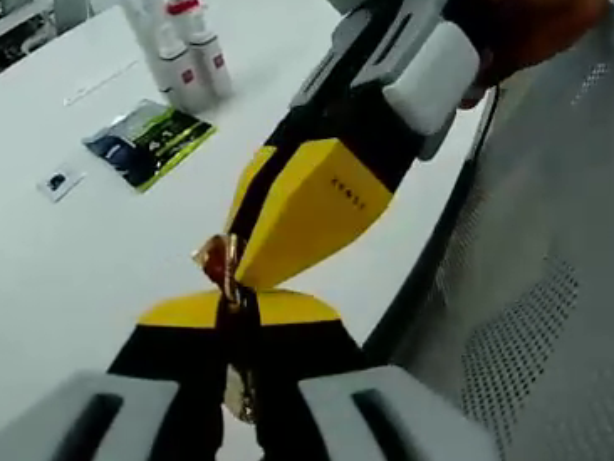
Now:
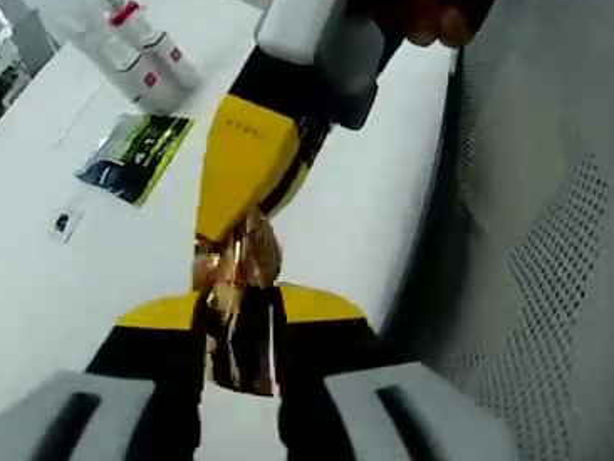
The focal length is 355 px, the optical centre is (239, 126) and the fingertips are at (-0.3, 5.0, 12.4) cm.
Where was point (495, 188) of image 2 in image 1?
[473, 272]
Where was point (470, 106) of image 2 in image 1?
[476, 192]
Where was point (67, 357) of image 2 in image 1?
[27, 315]
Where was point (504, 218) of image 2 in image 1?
[471, 301]
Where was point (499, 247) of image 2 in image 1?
[460, 326]
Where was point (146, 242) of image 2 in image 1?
[140, 228]
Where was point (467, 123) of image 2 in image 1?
[469, 206]
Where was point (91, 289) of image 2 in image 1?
[69, 256]
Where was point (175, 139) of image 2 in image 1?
[193, 140]
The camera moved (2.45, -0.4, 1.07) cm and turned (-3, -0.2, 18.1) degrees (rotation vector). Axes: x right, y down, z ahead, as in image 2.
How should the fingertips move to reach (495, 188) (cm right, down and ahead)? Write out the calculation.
In image 1: (473, 272)
Lens distortion: too large to triangulate
Depth by eye ≈ 17.1 cm
Right of the camera ≈ 15.5 cm
Down from the camera ≈ 3.8 cm
Offset = (right, down, depth) - fingertips = (15.5, 3.8, 17.1) - (-0.3, 5.0, 12.4) = (15.8, -1.2, 4.7) cm
Between the fingers? no
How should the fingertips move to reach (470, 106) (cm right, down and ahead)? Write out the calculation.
In image 1: (476, 192)
Lens distortion: too large to triangulate
Depth by eye ≈ 22.1 cm
Right of the camera ≈ 17.0 cm
Down from the camera ≈ -1.5 cm
Offset = (right, down, depth) - fingertips = (17.0, -1.5, 22.1) - (-0.3, 5.0, 12.4) = (17.3, -6.5, 9.7) cm
Between the fingers? no
